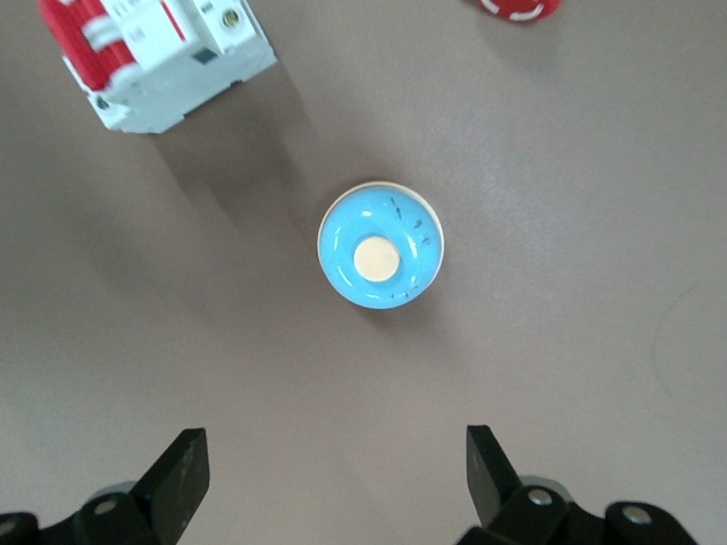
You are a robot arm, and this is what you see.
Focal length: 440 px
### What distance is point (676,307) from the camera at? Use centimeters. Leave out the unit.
22.9

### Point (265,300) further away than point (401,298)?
Yes

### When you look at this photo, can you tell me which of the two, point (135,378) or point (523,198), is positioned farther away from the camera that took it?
point (135,378)

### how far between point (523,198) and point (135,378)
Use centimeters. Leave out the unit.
24.0

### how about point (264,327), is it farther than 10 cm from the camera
Yes

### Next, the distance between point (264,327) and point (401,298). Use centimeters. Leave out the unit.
8.6

